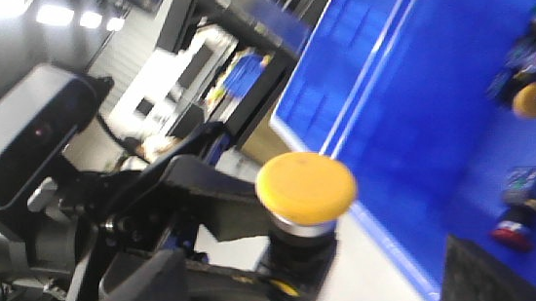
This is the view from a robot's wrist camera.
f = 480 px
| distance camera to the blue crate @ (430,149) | 22.8 inches |
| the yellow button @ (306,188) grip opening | 1.5 inches |
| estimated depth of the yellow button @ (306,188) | 7.1 inches |
